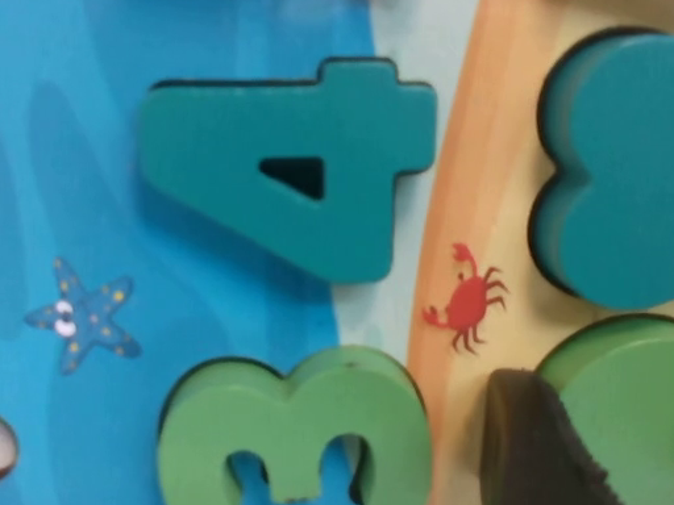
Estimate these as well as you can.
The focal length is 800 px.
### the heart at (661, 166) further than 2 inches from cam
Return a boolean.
True

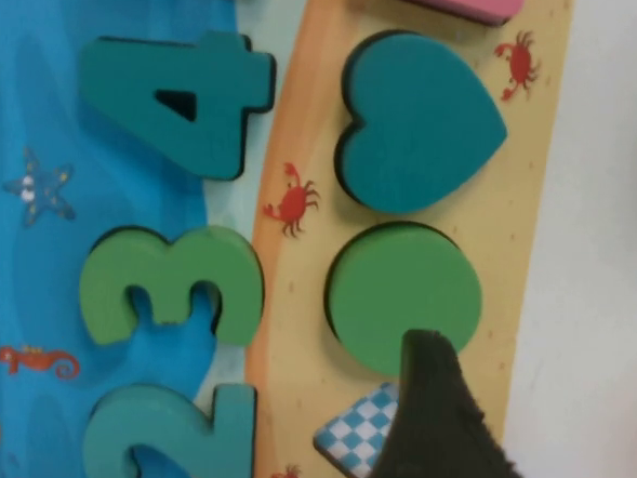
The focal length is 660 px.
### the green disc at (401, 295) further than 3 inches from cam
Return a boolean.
True

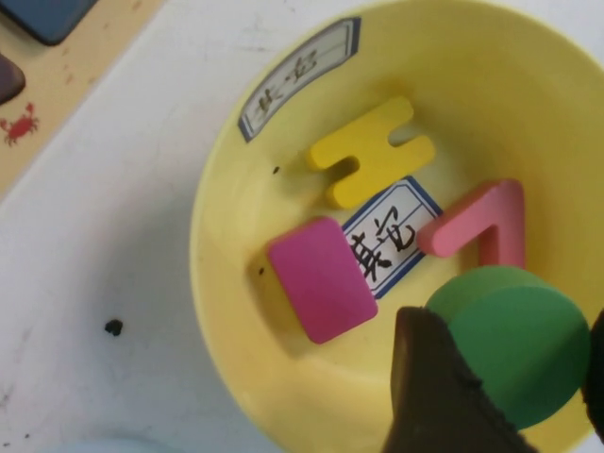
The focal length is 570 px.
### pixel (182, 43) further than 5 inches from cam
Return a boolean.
True

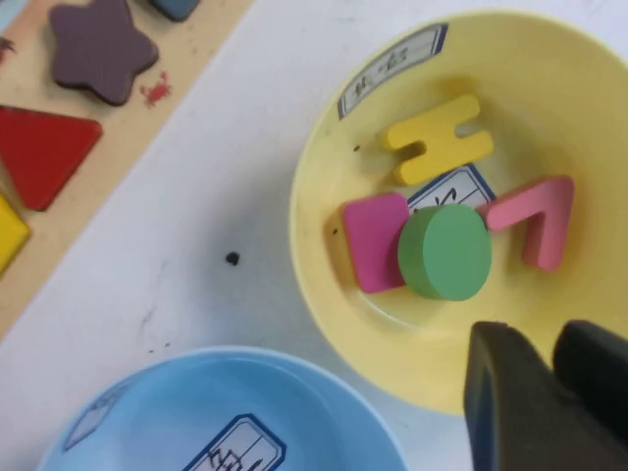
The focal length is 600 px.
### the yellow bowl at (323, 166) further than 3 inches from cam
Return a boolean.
True

